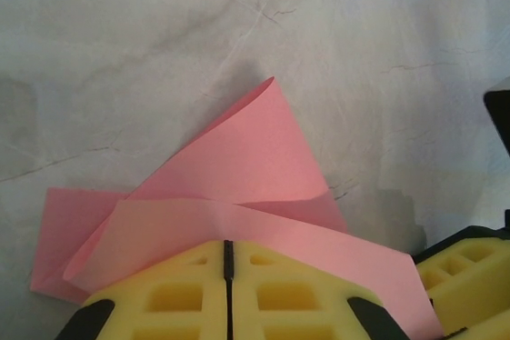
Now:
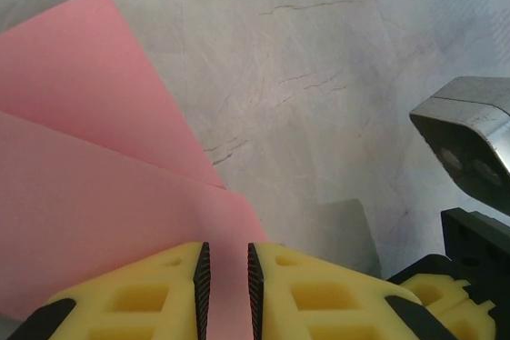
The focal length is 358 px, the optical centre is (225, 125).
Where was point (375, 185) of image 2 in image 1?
[446, 235]
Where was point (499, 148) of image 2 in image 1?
out of view
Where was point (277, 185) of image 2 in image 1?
[375, 224]
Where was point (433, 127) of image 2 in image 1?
moved
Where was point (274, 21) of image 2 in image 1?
[389, 79]
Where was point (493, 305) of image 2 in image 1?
moved
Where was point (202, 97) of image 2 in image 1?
[333, 142]
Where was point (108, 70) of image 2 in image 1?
[281, 116]
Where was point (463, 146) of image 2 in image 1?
moved
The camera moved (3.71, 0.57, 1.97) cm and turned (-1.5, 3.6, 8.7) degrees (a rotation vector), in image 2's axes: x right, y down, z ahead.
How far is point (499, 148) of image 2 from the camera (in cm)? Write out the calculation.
Same point in image 1: out of view, so can't triangulate
Depth by eye ≈ 9.9 cm
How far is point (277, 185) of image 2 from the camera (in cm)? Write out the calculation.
Same point in image 1: (375, 224)
Lens distortion: small
Corrected for the turn = (375, 224) rotated by (1.5, -3.6, -8.7) degrees = (360, 190)
Shift in x = 360 − 277 = 83 px
Pixels from centre = 360 − 225 = 135 px
Depth = (focal length × move right − pixels from centre × move ahead) ÷ shift = (358 × 3.71 − 135 × 1.97) ÷ 83 = (1328.18 − 265.95) ÷ 83 = 1062.23 ÷ 83 = 12.8 cm
